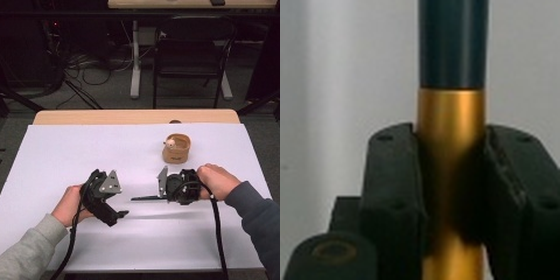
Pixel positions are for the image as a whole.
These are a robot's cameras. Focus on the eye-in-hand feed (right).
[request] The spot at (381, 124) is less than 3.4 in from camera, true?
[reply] no
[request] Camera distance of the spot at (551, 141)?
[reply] Around 18.0 cm.
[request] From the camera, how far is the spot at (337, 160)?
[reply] That's 16.0 cm.
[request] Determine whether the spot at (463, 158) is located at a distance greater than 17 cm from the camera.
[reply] no
